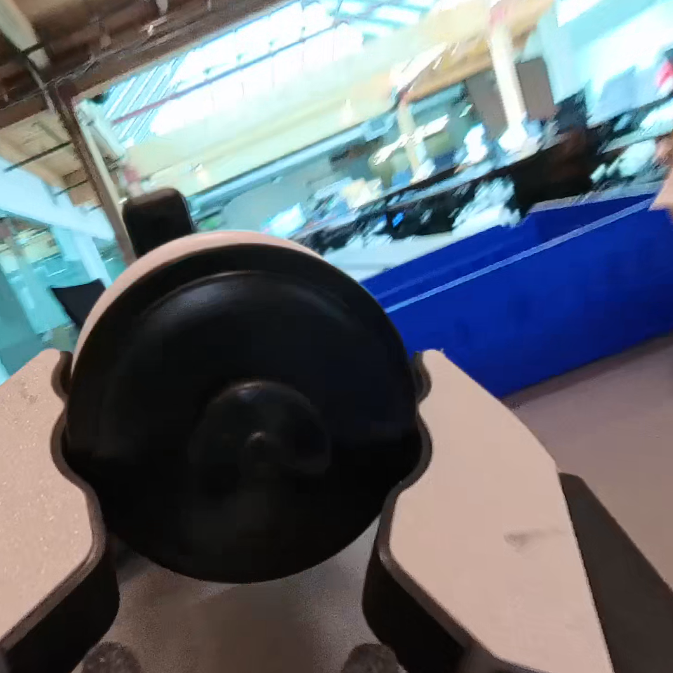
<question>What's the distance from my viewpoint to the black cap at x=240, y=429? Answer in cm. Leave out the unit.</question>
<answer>8.9</answer>
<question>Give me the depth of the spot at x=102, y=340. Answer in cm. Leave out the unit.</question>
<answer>8.6</answer>
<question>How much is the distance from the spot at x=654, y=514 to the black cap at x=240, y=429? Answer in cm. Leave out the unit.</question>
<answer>24.6</answer>
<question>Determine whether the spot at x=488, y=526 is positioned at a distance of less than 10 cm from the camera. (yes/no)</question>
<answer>yes</answer>
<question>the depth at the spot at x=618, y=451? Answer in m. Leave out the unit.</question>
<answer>0.320</answer>
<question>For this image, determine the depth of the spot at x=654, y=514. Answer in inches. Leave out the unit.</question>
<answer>10.4</answer>
